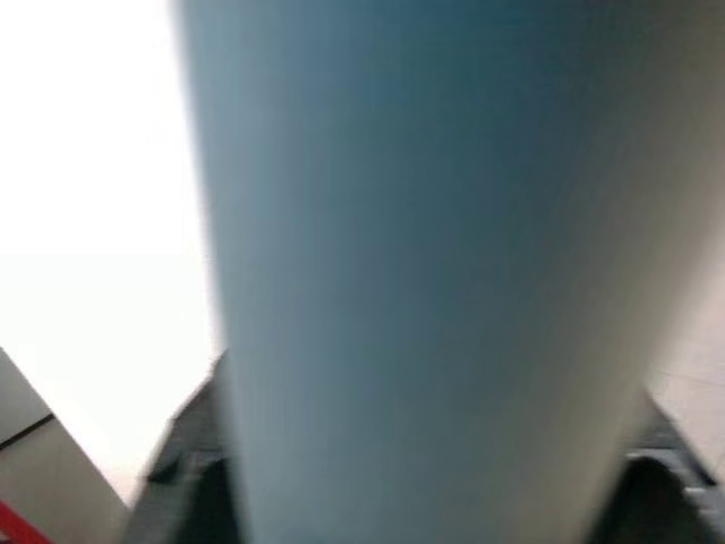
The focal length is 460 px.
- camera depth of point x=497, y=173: 4.1 cm
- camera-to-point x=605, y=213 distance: 4.3 cm
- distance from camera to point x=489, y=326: 4.8 cm
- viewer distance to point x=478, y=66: 3.7 cm
